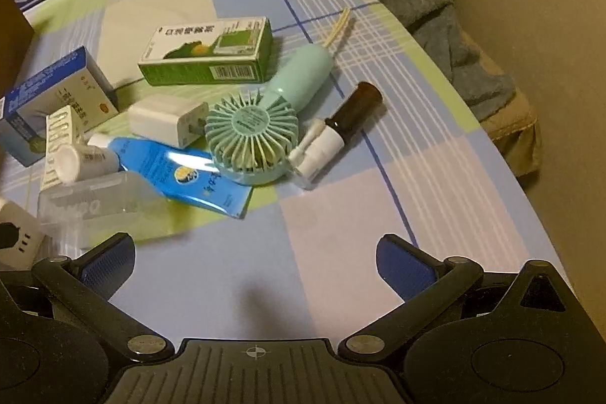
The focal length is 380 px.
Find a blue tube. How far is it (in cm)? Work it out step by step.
Position in the image: (185, 175)
Edges: (168, 198), (182, 149)
Apparent span = sqrt((182 - 168)^2 + (198 - 149)^2) = 51 px
Actual span ≈ 4.0 cm
Distance = focal length * actual span / apparent span = 380 * 4.0 / 51 = 29.8 cm
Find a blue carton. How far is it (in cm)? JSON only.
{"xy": [75, 80], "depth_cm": 30.0}
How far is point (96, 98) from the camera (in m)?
0.324
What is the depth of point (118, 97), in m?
0.359
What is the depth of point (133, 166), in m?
0.282
